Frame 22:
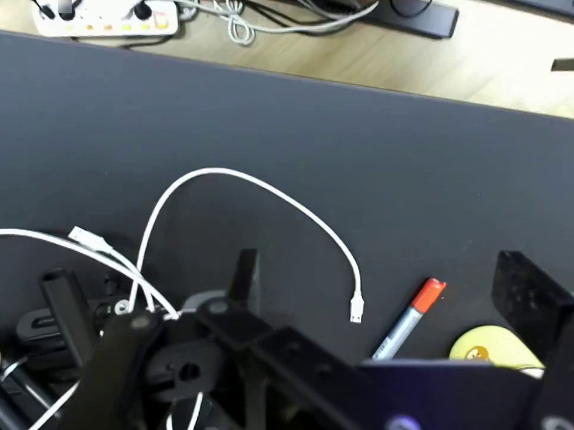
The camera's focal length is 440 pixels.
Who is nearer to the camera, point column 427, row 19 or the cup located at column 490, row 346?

cup located at column 490, row 346

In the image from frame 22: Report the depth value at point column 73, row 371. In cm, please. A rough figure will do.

44

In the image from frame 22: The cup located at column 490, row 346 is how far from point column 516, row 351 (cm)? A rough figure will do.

3

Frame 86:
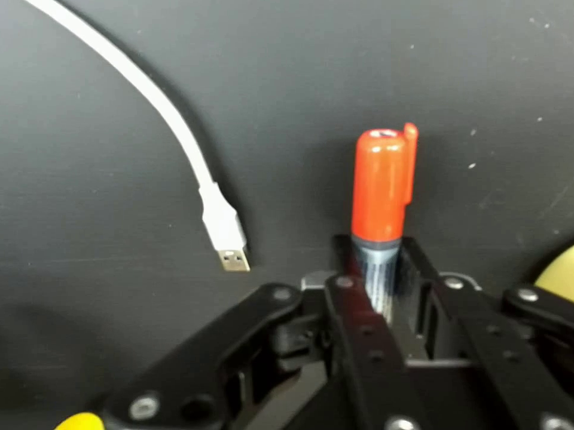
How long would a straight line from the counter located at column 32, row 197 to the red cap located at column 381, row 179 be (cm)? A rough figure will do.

14

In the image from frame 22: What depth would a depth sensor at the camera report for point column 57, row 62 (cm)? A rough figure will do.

39

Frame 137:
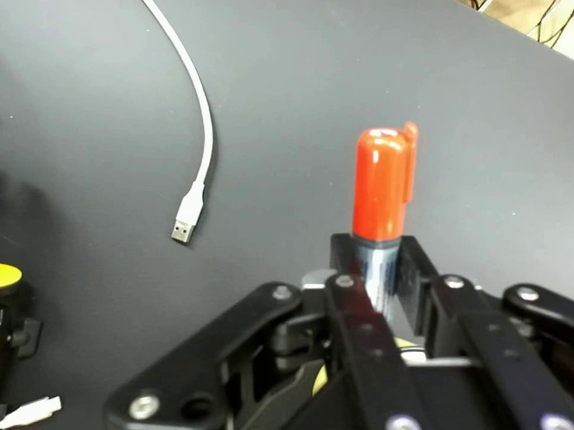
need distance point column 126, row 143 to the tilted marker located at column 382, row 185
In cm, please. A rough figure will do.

21

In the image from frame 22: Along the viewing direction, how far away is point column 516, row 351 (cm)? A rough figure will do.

50

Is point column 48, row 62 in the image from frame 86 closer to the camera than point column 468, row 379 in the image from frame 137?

no

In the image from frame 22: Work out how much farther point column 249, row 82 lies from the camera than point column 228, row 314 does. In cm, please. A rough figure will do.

29

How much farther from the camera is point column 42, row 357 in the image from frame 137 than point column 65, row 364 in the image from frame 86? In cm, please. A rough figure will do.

7

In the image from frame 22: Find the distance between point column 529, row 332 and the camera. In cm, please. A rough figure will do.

14

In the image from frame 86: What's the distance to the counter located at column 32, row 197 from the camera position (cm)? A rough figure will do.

18

